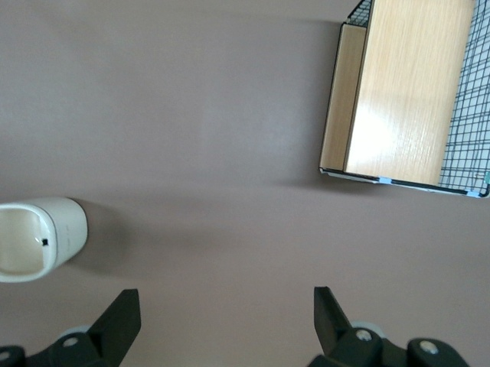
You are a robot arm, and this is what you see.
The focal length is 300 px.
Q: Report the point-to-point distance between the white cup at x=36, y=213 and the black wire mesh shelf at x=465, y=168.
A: 25.9in.
